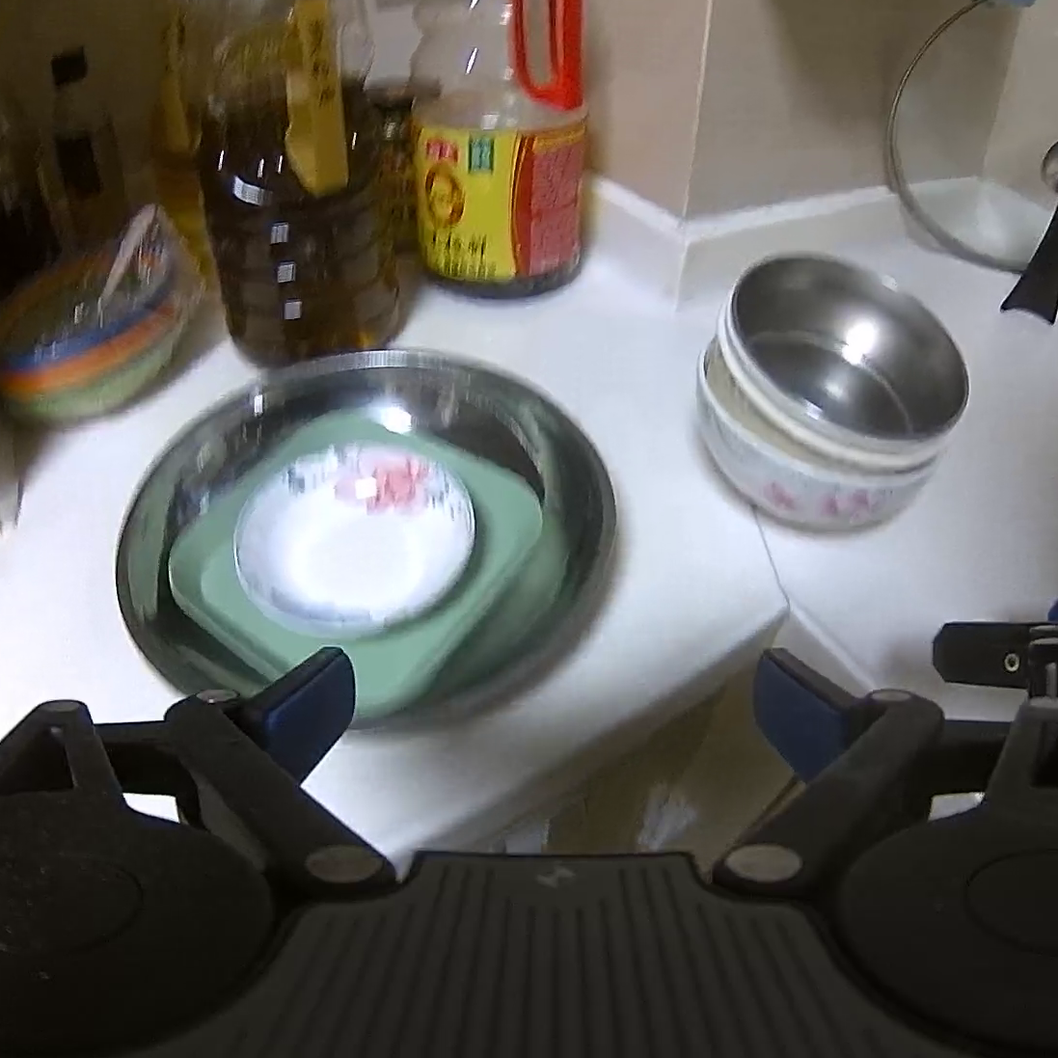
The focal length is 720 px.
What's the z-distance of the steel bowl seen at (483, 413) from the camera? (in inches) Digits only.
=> 13.7
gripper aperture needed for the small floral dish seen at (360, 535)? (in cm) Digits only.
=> 10.7
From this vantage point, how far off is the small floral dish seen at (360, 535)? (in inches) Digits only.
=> 12.4
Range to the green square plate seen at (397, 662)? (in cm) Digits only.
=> 27.2
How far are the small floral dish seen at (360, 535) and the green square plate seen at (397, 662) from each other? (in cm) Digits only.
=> 6.8
